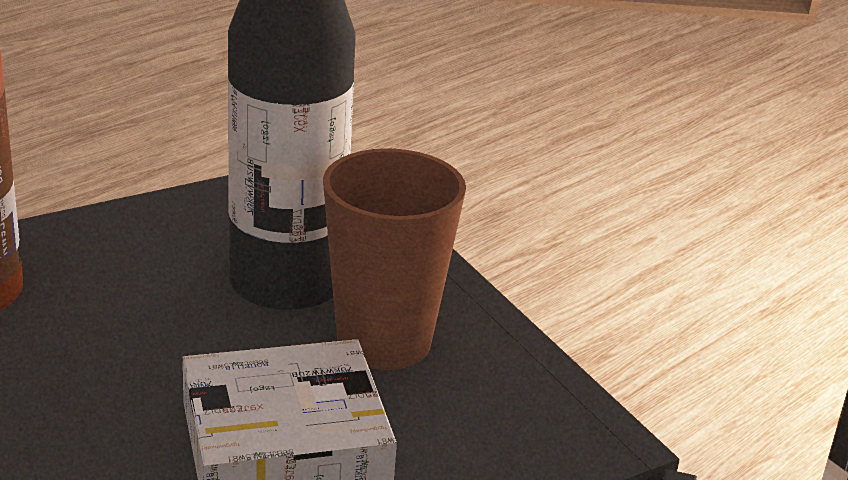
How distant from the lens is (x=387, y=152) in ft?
2.200

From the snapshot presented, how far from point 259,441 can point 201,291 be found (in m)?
0.157

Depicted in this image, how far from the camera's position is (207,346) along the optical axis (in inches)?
26.74

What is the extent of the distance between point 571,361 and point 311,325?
13.0 cm

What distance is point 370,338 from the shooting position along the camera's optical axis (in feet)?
2.172

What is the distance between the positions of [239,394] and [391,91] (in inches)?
58.51

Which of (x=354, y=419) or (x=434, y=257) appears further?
(x=434, y=257)

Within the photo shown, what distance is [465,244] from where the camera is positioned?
1715mm

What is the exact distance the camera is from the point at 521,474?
0.616 metres

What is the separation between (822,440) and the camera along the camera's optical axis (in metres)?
1.439

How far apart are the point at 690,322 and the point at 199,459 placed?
43.18 inches

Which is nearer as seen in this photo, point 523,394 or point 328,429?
point 328,429

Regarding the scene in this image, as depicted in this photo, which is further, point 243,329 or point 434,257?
point 243,329

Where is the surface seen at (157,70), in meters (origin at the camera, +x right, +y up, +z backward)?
(-0.392, 0.249, -2.070)

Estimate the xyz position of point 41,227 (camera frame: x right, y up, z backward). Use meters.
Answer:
(-0.207, 0.007, -0.760)

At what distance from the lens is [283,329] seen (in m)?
0.696

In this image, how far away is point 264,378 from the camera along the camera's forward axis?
24.25 inches
